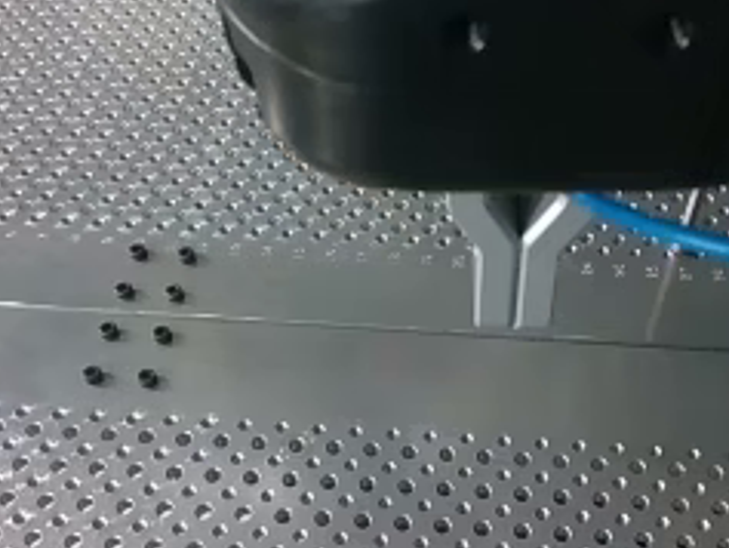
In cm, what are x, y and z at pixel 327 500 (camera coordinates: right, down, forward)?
(-1.8, 11.5, 47.8)

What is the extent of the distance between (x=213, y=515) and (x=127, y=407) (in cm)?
8.4

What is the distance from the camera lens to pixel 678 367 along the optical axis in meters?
0.517

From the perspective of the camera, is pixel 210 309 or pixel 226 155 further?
pixel 226 155

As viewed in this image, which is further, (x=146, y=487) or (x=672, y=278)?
(x=672, y=278)

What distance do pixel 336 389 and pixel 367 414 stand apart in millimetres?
24

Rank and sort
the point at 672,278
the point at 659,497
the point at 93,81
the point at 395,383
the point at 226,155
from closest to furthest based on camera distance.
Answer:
1. the point at 659,497
2. the point at 395,383
3. the point at 672,278
4. the point at 226,155
5. the point at 93,81

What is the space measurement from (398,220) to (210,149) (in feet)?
0.476

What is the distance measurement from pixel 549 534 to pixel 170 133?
0.378 m

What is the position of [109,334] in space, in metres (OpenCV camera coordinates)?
(-0.145, 0.034, 0.549)

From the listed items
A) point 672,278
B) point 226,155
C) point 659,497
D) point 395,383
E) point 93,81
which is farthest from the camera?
point 93,81

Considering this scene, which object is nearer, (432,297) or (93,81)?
(432,297)

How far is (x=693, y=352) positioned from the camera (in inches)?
20.57

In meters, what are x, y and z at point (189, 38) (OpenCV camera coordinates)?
(-0.133, -0.180, 0.729)

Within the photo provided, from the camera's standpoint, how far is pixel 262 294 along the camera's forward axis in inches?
22.29

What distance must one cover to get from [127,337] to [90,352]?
0.070ft

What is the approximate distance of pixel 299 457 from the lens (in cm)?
49.5

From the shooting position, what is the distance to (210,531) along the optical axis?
471 mm

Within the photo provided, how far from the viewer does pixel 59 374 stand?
21.12 inches

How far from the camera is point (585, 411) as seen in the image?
50.3cm

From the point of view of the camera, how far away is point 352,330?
0.546 m

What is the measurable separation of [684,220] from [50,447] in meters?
0.393

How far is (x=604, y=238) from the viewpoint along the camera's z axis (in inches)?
22.95
